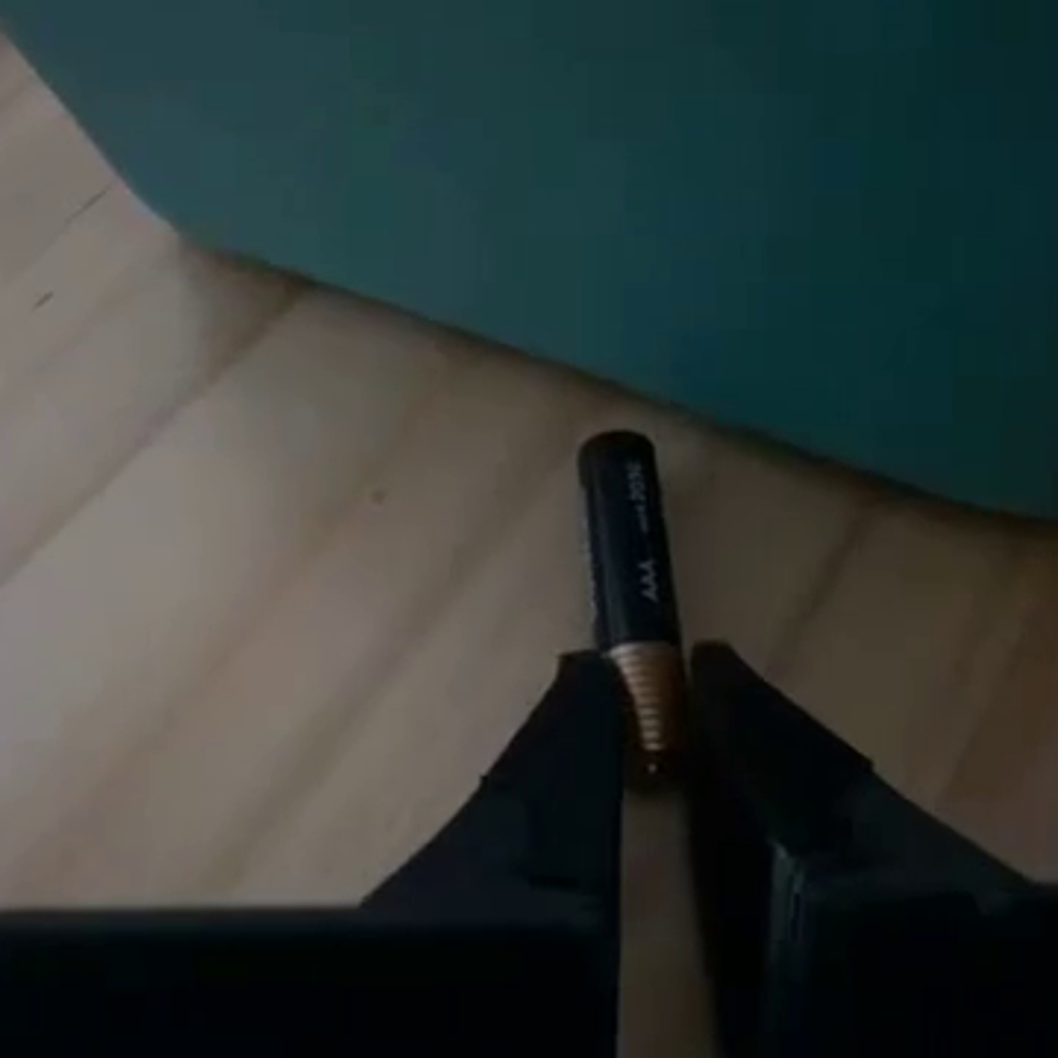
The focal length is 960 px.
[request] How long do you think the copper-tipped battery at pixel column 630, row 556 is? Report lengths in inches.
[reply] Roughly 1.5 inches
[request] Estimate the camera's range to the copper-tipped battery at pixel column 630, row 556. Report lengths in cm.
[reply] Roughly 10.2 centimeters
